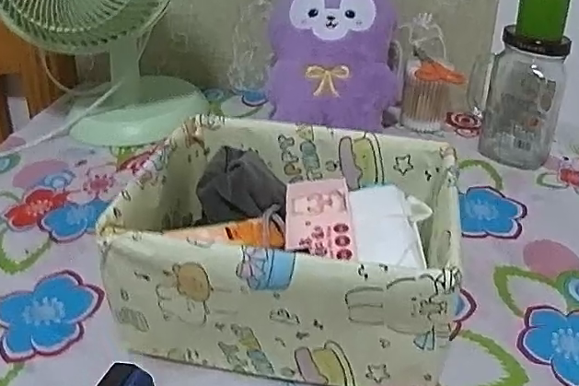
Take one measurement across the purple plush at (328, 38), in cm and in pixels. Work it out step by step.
Real span ≈ 13.4 cm
Edges: (268, 36), (390, 42)
Span in pixels = sqrt((390 - 268)^2 + (42 - 36)^2) = 122 px
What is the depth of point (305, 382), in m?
0.331
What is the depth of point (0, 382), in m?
0.296
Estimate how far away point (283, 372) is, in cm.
32.0
